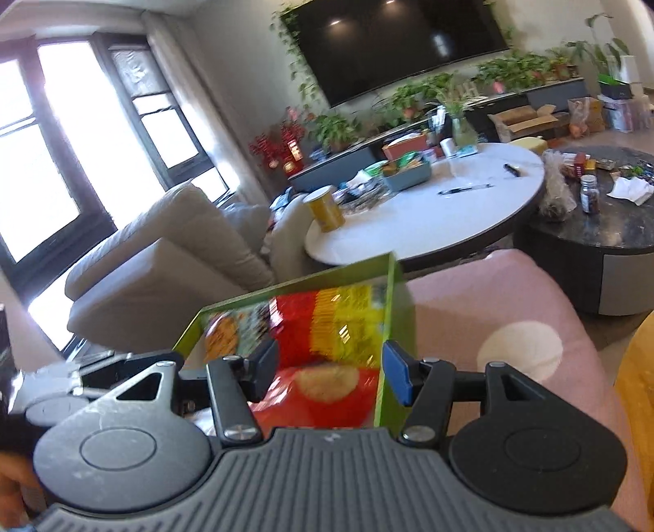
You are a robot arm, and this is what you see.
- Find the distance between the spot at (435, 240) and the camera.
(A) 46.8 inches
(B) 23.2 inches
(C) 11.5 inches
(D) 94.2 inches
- (B) 23.2 inches
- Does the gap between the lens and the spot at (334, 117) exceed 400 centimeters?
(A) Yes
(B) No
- (B) No
